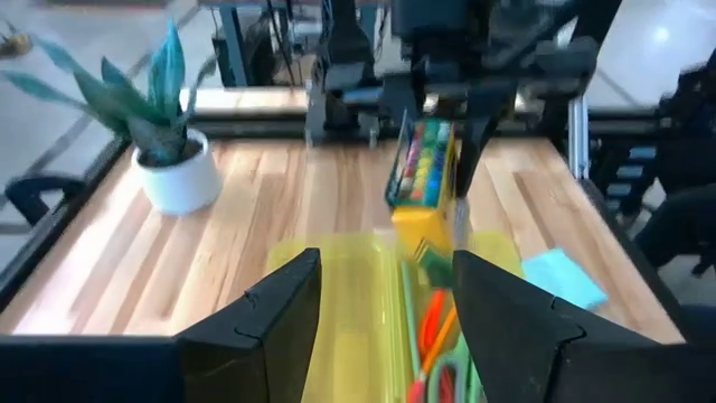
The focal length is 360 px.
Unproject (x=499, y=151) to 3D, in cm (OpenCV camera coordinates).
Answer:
(22.9, -8.8, 59.7)

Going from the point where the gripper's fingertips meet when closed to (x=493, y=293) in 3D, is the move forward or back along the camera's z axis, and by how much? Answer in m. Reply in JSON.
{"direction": "back", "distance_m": 0.029}

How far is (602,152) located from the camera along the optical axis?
635 millimetres

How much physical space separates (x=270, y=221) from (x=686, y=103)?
0.693 m

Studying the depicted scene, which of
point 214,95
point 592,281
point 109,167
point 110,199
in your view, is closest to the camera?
point 592,281

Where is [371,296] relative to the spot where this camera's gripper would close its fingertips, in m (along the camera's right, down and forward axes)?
(0.003, 0.082, 0.293)

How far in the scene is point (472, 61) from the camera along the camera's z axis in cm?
25.5

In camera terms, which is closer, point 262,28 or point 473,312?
point 473,312

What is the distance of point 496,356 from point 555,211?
48.2 centimetres

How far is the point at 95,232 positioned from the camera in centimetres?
47.2

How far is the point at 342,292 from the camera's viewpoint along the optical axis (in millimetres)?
407

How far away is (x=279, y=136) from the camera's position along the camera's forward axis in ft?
2.051

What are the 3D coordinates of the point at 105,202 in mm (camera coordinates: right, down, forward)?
(-365, -4, 515)

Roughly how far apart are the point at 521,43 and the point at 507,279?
22.0cm

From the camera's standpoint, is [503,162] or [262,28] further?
[262,28]

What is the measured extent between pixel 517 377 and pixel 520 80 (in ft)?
0.771

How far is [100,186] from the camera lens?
21.23 inches

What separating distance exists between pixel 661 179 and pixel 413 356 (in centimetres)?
63.0

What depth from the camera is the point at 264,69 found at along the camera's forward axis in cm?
183.9

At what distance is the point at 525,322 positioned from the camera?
0.225 ft

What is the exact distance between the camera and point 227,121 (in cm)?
64.4

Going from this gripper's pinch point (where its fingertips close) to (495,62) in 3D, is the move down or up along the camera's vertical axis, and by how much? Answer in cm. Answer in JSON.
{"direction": "up", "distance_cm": 11.9}

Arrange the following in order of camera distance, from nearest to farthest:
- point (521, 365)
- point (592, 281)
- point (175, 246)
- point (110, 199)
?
1. point (521, 365)
2. point (592, 281)
3. point (175, 246)
4. point (110, 199)

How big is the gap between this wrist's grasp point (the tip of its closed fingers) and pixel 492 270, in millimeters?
31

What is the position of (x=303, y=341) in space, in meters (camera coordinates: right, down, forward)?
(-0.013, 0.031, 0.082)

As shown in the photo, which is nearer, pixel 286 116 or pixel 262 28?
pixel 286 116

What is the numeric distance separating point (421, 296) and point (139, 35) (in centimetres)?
346.2
